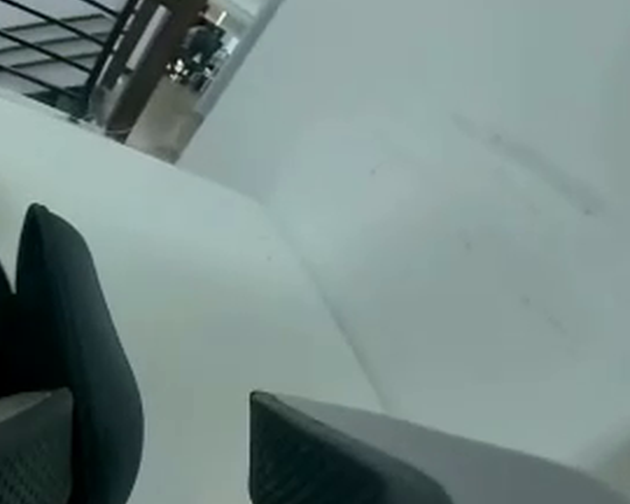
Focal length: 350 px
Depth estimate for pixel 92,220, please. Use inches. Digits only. 10.3
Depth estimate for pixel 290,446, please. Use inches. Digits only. 3.1
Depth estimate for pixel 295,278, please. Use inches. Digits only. 18.1
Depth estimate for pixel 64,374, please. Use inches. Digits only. 3.1
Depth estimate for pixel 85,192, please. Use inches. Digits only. 11.0
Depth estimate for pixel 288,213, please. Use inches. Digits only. 22.5
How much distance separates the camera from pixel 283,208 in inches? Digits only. 22.8
